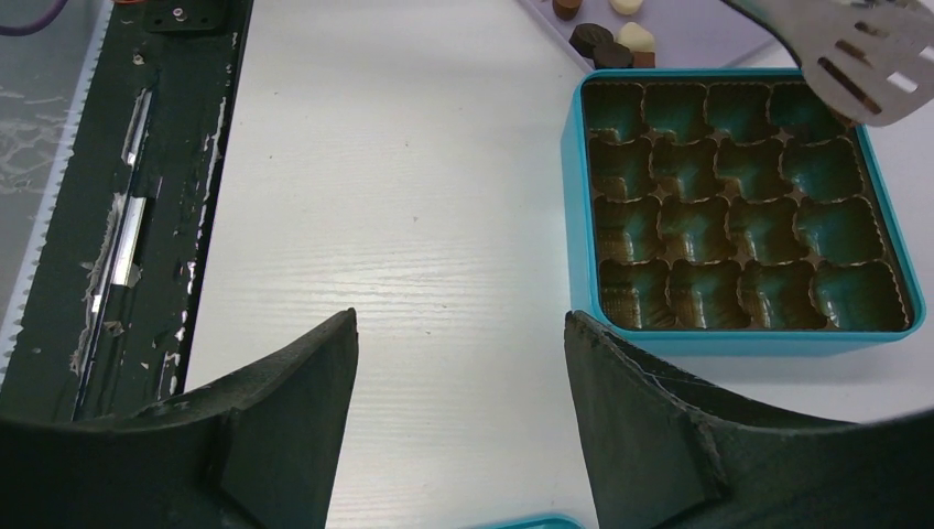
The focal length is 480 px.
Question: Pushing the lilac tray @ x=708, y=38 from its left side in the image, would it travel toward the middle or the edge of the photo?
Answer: The edge.

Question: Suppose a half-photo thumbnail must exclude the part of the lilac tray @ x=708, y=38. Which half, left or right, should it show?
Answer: Left.

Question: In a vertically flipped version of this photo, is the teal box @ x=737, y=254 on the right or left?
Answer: Right.

